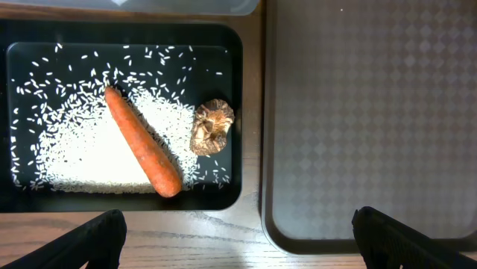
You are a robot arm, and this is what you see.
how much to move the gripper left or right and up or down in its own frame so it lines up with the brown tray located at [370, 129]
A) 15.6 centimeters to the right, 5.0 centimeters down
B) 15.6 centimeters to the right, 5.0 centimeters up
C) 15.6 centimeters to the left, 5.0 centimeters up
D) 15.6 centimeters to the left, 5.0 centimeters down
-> A
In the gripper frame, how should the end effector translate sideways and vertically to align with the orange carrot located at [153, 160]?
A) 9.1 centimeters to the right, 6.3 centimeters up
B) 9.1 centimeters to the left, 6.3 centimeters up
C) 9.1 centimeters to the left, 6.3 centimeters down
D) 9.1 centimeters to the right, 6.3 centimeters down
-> C
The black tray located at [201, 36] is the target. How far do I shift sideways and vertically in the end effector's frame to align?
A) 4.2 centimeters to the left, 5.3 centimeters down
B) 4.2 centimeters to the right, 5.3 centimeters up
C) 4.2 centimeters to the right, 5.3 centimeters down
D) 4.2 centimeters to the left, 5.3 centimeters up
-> D
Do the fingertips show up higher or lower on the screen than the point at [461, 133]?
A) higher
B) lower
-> B
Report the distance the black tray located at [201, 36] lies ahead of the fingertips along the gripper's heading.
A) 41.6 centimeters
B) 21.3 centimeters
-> B
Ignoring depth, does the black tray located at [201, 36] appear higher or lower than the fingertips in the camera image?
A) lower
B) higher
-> B
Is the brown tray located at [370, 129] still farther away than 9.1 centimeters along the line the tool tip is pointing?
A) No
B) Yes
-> B
